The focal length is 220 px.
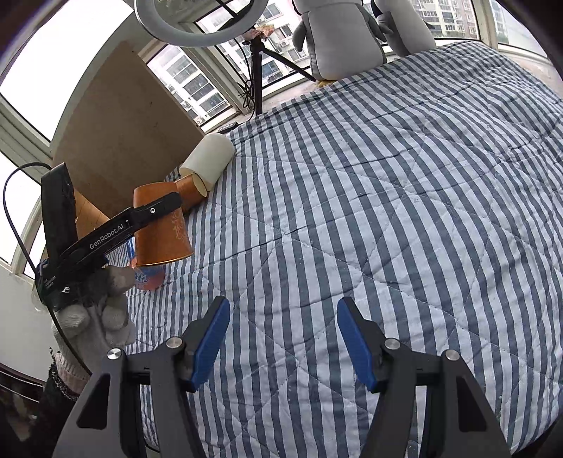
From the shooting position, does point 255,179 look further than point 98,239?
Yes

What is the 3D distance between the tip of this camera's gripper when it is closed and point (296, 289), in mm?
93

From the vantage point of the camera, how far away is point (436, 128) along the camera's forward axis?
8.21 inches

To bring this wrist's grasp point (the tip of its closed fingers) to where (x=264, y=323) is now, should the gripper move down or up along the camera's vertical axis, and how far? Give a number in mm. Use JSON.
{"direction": "down", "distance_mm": 49}

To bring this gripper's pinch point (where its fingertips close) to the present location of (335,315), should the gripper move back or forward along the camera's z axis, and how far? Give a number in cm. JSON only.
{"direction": "forward", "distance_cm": 6.0}

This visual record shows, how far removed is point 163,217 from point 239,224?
122mm

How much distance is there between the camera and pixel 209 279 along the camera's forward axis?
285 millimetres

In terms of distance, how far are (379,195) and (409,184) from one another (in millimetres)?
39

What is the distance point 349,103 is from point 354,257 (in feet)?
0.922

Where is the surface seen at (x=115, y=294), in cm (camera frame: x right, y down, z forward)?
(-14.4, 4.4, 14.3)

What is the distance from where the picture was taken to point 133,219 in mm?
148

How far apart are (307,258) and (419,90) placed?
13.85 inches

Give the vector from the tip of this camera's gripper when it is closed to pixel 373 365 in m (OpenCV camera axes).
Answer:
(0.032, 0.008, -0.064)

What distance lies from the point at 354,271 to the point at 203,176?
0.942ft

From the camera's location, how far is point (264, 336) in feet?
0.695

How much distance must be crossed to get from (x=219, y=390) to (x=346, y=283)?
0.622ft

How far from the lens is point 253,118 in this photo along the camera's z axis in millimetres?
416

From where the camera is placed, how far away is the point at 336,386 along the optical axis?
0.520 ft

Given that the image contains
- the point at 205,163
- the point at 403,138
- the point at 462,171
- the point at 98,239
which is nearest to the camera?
the point at 98,239

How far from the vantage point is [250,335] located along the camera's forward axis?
0.221 m

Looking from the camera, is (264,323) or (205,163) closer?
(264,323)

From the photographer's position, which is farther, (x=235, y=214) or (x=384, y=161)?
(x=235, y=214)

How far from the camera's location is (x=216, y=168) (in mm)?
362

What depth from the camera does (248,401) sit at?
184mm

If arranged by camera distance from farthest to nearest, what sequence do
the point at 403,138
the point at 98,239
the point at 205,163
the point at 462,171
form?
the point at 205,163 → the point at 403,138 → the point at 462,171 → the point at 98,239

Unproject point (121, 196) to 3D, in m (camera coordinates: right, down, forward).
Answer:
(-0.551, -0.163, 0.580)

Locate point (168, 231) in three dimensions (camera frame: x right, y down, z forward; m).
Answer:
(-0.115, -0.012, 0.198)
